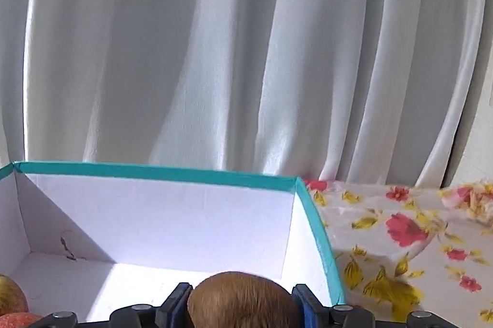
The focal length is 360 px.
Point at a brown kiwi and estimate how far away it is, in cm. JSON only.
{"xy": [242, 319], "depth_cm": 10.4}
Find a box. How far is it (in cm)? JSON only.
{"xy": [90, 241], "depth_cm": 34.1}
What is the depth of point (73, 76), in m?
0.42
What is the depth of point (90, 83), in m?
0.44
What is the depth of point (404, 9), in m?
0.43
